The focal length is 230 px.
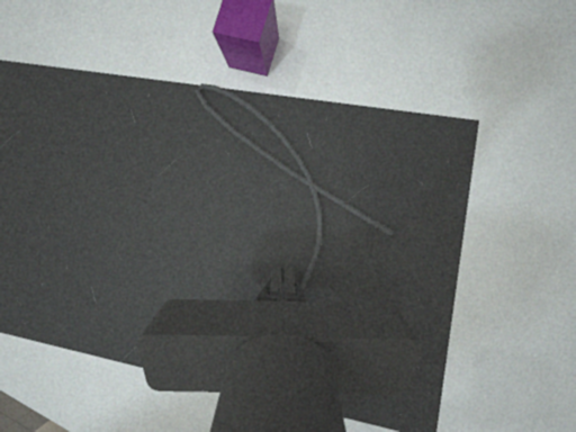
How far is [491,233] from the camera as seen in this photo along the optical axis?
0.585 ft

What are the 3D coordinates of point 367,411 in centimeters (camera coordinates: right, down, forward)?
(6.2, 15.2, 17.6)

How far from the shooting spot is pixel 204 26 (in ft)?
0.686

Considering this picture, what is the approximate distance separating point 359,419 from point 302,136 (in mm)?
231

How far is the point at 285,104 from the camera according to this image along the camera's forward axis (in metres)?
0.198

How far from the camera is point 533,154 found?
180mm

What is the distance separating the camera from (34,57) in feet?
0.725

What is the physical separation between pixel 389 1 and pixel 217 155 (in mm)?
201

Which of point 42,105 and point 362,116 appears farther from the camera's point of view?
point 42,105

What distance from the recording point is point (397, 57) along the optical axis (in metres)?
0.193

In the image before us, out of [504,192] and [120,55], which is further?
[120,55]

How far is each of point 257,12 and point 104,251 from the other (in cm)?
23.2

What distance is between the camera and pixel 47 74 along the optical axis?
0.218 m

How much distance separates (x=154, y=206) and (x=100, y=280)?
3.19 inches

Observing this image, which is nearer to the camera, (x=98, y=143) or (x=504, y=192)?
(x=504, y=192)

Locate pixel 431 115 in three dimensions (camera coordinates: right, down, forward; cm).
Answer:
(11.9, -8.3, 18.8)

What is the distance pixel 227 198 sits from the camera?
0.644ft
